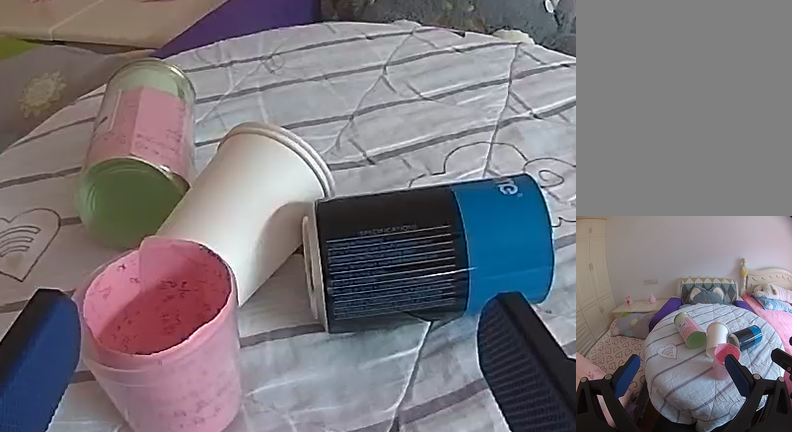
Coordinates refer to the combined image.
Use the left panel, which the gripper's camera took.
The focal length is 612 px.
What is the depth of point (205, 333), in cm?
20.8
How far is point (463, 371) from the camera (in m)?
0.251
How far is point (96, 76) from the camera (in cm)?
121.8
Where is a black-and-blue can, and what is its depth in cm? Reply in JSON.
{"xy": [436, 246], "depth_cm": 25.5}
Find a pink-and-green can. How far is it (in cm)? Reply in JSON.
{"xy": [140, 147], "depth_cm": 32.7}
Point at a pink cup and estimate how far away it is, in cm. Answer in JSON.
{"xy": [170, 354], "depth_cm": 20.2}
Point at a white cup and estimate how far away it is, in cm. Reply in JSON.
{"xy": [244, 216], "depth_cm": 28.8}
